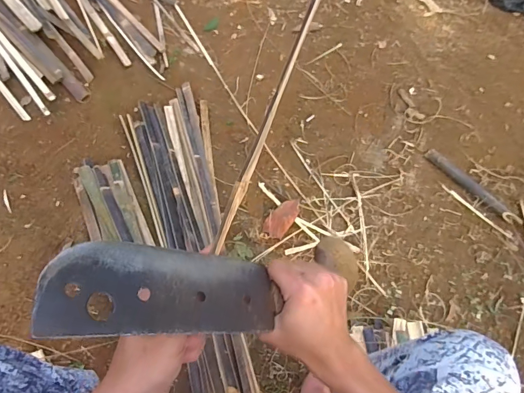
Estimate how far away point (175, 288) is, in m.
0.339
